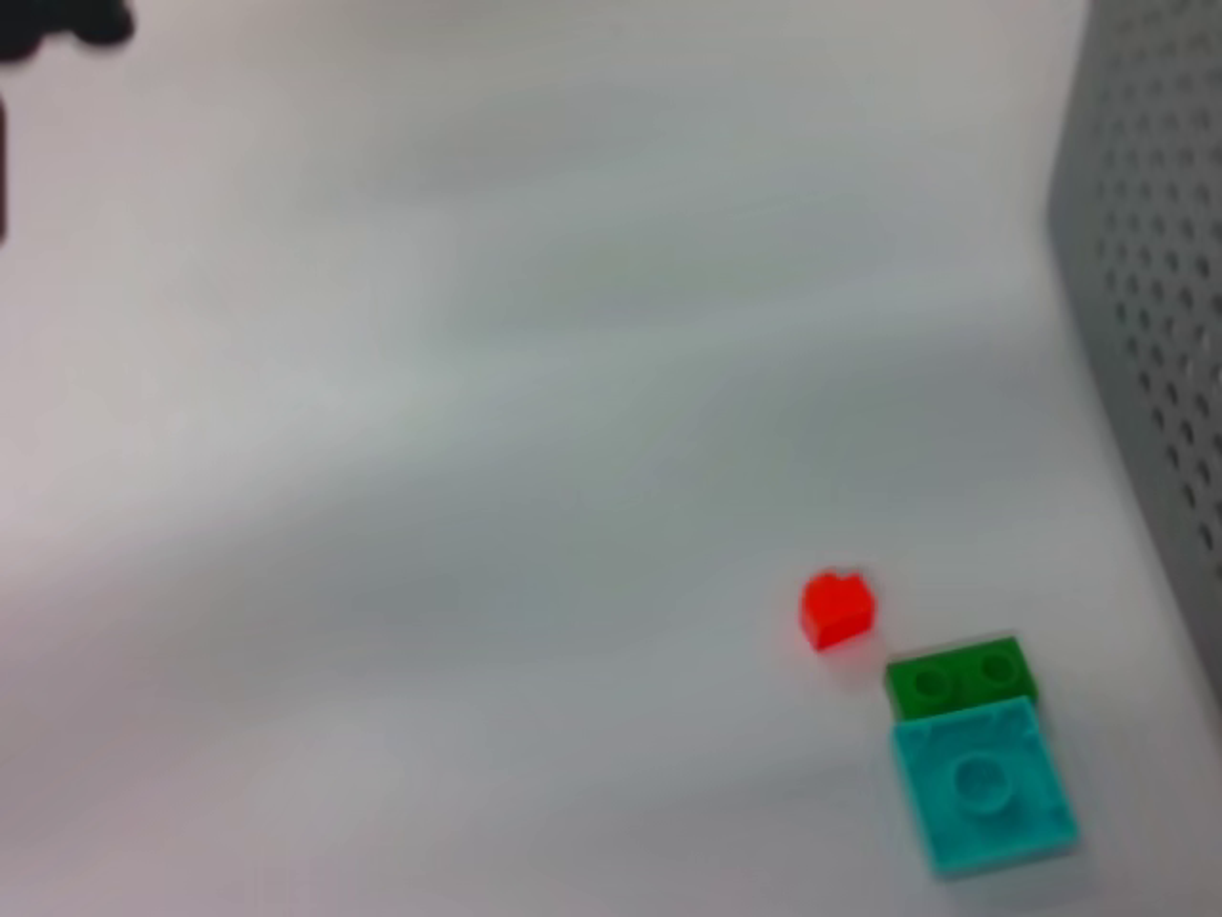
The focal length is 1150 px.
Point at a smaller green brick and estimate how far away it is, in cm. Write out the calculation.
Pixel: (959, 677)
Opposite edges: (888, 688), (1028, 668)
Size in the image = √((1028 − 888)² + (688 − 668)²) = 141 px
Physical size ≈ 3.2 cm
Depth = focal length × physical size / size in the image = 1150 × 3.2 / 141 = 26.1 cm
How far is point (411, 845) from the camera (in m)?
0.277
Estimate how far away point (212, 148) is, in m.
0.420
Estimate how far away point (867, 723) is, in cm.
28.0
